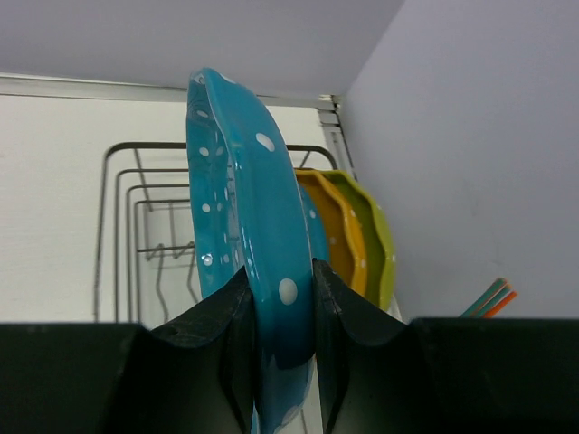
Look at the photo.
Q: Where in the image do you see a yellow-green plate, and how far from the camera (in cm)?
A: x=379, y=242, 30 cm
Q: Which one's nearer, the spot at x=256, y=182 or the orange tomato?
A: This photo doesn't show any orange tomato.
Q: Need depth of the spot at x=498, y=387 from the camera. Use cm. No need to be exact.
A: Looking through the camera, the spot at x=498, y=387 is about 3 cm away.
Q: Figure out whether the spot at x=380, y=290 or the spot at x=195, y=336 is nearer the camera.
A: Looking at the spot at x=195, y=336 and the spot at x=380, y=290, the camera sits closer to the spot at x=195, y=336.
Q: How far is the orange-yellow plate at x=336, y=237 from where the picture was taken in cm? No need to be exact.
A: From the viewpoint of this photo, the orange-yellow plate at x=336, y=237 is 30 cm away.
